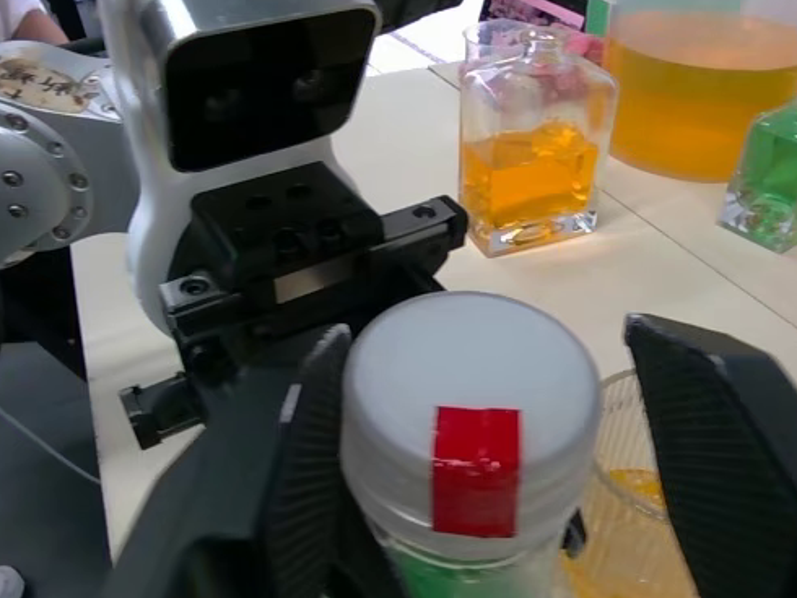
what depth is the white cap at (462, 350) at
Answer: ~9.3 centimeters
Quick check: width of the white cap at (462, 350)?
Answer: ~3.4 centimeters
